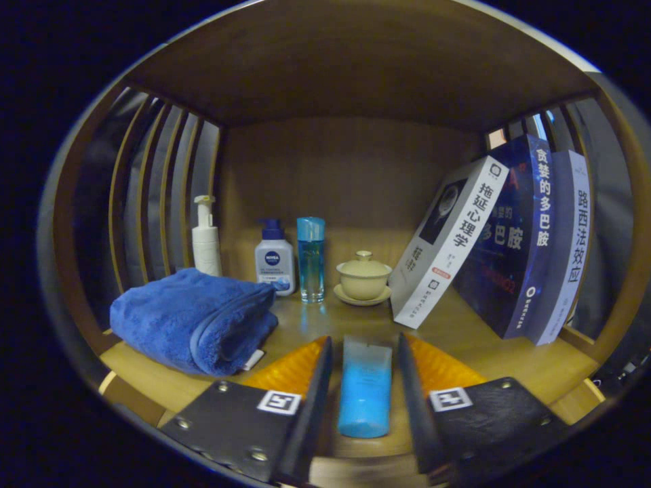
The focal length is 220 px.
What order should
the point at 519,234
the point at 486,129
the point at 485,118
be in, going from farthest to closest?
the point at 486,129 → the point at 485,118 → the point at 519,234

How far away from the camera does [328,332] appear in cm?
23.8

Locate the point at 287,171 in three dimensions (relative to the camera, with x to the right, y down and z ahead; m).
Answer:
(-0.072, -0.145, 0.372)

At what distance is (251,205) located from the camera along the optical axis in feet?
1.27

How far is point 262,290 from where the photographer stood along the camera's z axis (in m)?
0.25

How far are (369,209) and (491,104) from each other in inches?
11.73

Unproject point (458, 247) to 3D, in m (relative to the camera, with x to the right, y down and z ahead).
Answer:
(0.136, 0.003, 0.200)

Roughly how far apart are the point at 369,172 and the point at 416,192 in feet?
0.30

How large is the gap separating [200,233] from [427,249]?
0.32 meters

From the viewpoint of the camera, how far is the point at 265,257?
330 mm

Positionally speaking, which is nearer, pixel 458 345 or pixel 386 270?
pixel 458 345

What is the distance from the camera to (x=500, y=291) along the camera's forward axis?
0.636ft

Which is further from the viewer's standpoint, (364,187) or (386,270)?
(364,187)

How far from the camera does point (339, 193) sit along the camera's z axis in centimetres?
36.8

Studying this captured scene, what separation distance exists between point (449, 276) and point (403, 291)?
6.6cm

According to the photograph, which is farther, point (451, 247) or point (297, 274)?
point (297, 274)

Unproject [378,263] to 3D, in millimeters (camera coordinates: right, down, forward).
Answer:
(73, 32, 305)

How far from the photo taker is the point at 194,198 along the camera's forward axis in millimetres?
324

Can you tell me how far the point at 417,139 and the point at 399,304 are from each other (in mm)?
329

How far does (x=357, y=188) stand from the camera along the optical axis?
0.36m

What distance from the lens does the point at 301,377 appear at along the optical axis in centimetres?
9.3

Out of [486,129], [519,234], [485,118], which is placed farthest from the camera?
[486,129]

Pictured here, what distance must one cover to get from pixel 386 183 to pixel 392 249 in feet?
0.43
